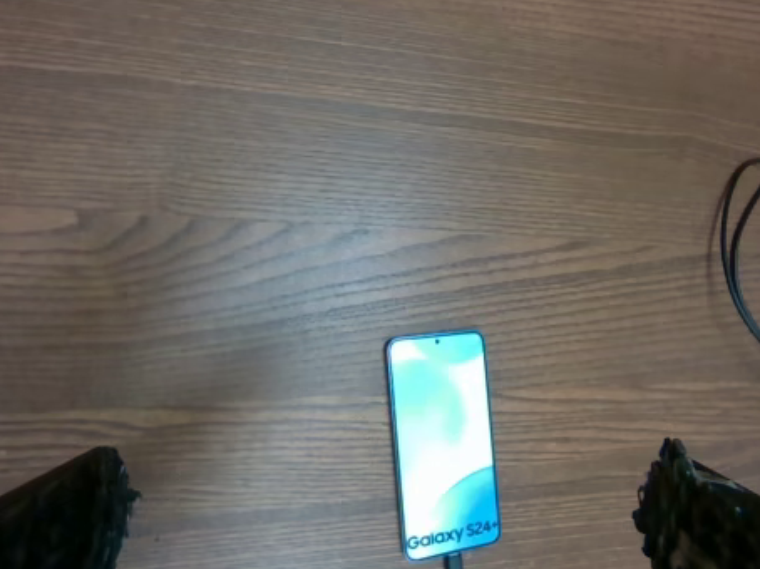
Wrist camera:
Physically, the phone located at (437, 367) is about one hundred fifty-eight millimetres in length.
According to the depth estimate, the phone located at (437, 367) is three hundred ninety-five millimetres from the camera.
